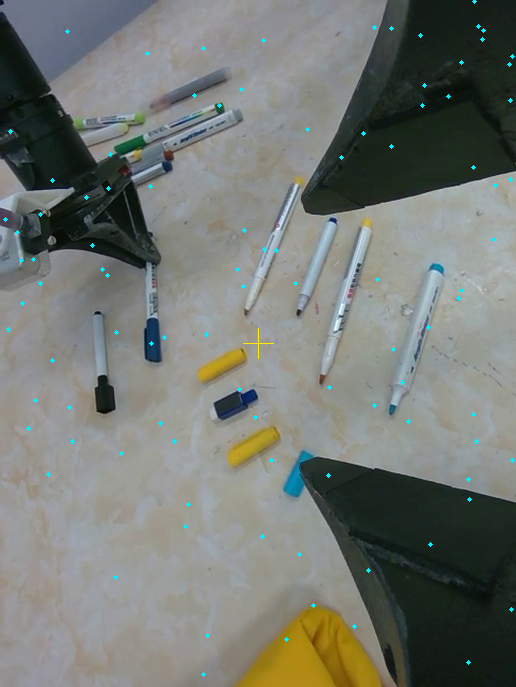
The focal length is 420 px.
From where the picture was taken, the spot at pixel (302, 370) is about thirty-two centimetres away.
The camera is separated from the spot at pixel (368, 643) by twenty-five centimetres.
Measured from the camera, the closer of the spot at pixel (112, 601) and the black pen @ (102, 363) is the spot at pixel (112, 601).
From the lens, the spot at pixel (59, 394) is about forty-one centimetres away.
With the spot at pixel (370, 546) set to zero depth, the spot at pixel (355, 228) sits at twenty-five centimetres.
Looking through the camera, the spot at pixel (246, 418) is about thirty-two centimetres away.
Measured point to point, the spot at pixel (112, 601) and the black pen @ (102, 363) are nineteen centimetres apart.
